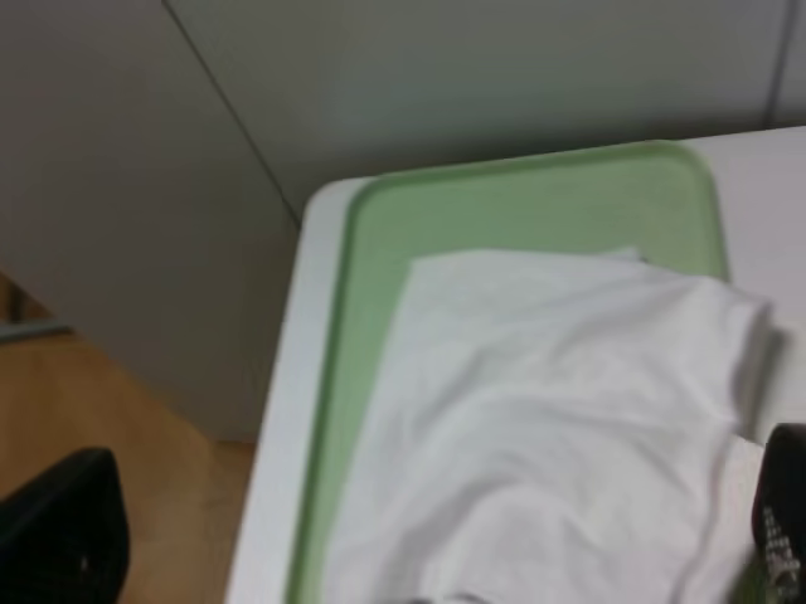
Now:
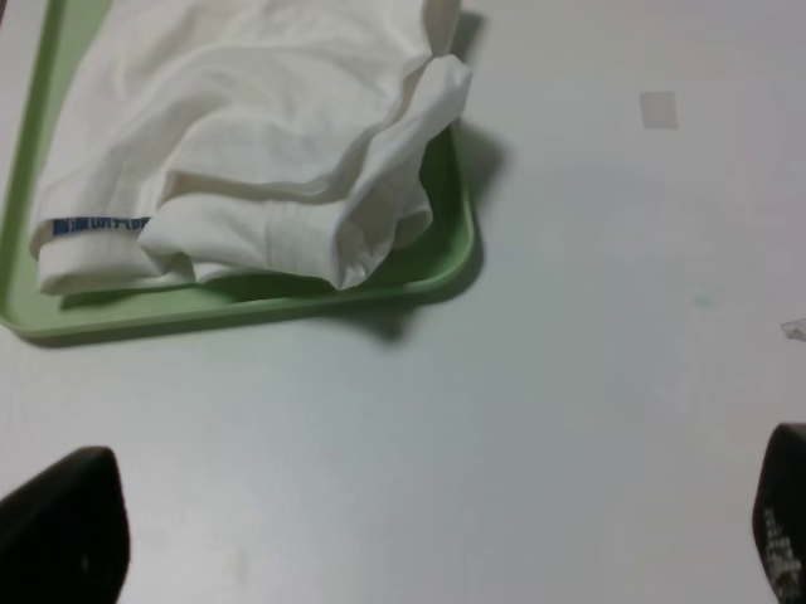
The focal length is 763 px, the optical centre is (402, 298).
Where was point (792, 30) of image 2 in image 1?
out of view
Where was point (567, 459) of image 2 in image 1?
out of view
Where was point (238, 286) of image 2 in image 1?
out of view
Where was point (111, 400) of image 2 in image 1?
out of view
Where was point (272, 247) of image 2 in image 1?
out of view
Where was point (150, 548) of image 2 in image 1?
out of view
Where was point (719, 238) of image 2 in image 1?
out of view
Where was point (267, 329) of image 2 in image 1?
out of view
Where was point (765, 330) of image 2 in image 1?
out of view
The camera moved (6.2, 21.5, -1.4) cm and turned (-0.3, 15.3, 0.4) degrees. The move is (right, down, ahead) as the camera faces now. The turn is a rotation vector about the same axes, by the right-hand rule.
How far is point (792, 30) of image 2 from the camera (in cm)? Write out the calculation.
Match in image 1: out of view, so can't triangulate
Estimated depth ≈ 49.5 cm
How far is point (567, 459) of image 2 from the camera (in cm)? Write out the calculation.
Match in image 1: out of view, so can't triangulate
Estimated depth ≈ 36.1 cm
